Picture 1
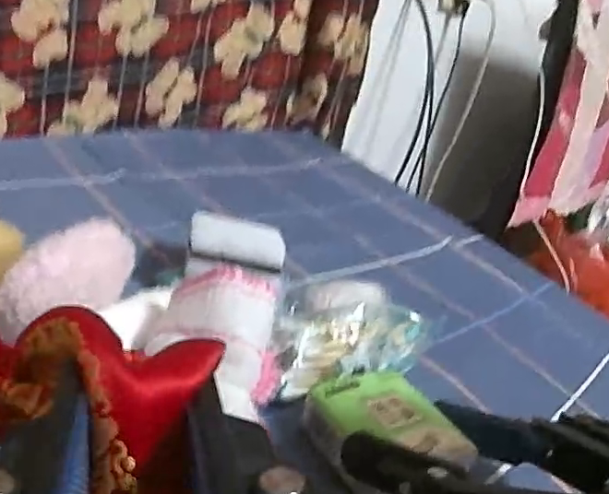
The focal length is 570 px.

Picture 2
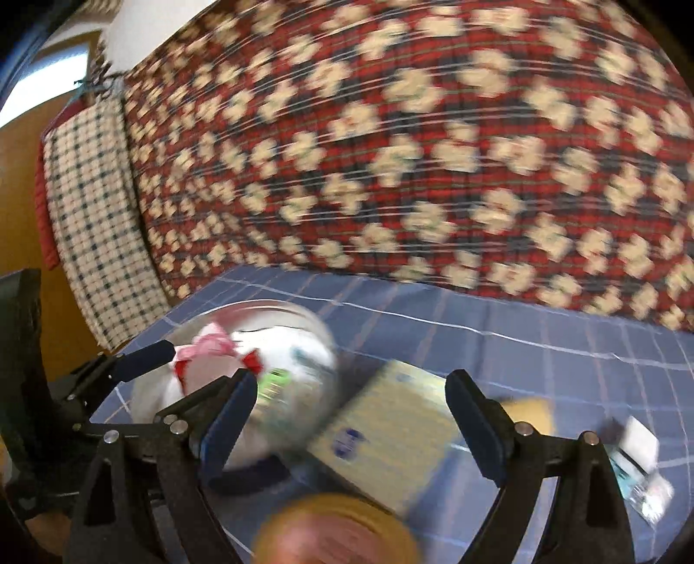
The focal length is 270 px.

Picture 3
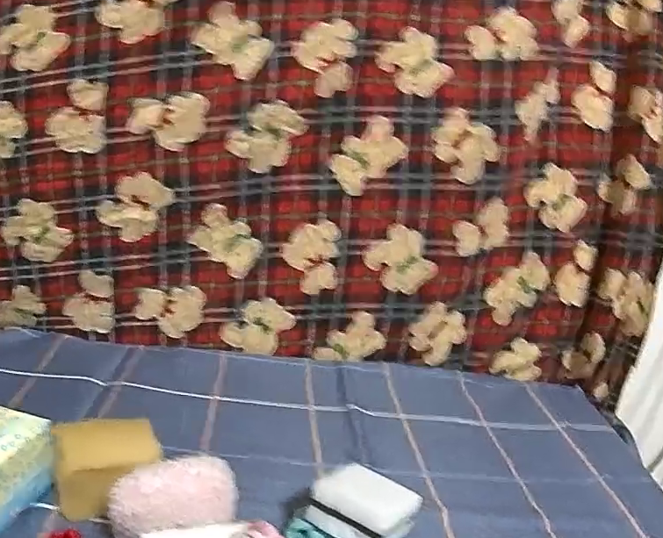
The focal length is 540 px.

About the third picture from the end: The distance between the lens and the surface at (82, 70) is 19.9 inches.
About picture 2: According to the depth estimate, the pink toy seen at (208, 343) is 12.8 inches from the camera.
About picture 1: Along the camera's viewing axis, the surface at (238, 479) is 3.3 inches out.
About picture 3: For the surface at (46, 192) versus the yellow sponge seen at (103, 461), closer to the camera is the yellow sponge seen at (103, 461).
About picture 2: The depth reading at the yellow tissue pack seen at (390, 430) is 7.6 inches.
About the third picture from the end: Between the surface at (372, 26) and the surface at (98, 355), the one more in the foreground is the surface at (98, 355).
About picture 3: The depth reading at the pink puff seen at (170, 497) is 10.0 inches.
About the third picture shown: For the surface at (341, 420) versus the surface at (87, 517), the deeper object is the surface at (341, 420).
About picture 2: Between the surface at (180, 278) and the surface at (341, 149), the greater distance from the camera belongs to the surface at (180, 278).
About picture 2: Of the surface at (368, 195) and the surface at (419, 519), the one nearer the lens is the surface at (419, 519).
